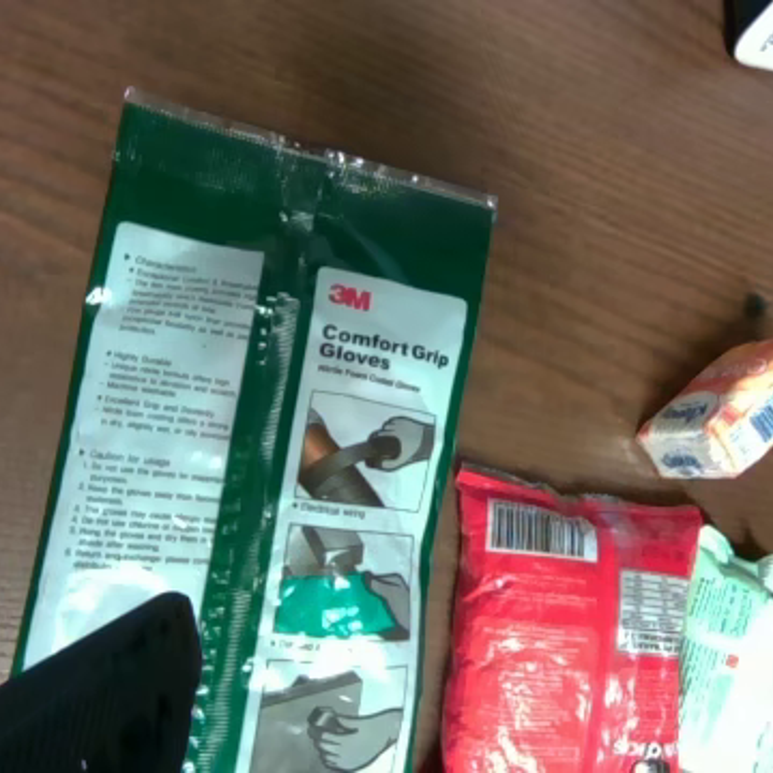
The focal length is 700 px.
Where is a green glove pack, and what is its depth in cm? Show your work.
Location: (288, 275)
Endpoints: (64, 412), (444, 485)
Size in pixels = √((444 − 64)² + (485 − 412)²) = 387 px
True size ≈ 13.4 cm
Distance = focal length × true size ÷ size in pixels = 700 × 13.4 ÷ 387 = 24.2 cm
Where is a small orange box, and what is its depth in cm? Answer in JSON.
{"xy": [735, 409], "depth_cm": 27.6}
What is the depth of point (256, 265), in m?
0.252
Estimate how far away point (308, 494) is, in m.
0.249
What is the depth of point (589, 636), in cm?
26.3
